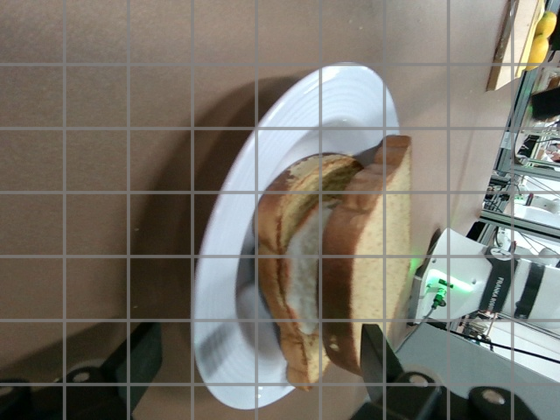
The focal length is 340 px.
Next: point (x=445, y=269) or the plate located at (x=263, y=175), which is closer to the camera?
The plate located at (x=263, y=175).

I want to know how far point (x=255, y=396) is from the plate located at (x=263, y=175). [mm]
Approximately 135 mm.

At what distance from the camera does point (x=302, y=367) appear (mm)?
That's 221 mm.

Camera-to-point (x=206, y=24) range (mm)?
Depth: 145 mm.

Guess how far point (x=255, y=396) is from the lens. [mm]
201 mm.

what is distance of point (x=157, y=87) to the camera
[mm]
Its depth is about 135 mm.

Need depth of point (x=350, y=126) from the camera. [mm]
Point (x=350, y=126) sits about 214 mm away.

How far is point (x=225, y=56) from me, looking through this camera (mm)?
It's about 157 mm away.

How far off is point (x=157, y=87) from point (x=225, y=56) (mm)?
Close to 39 mm.

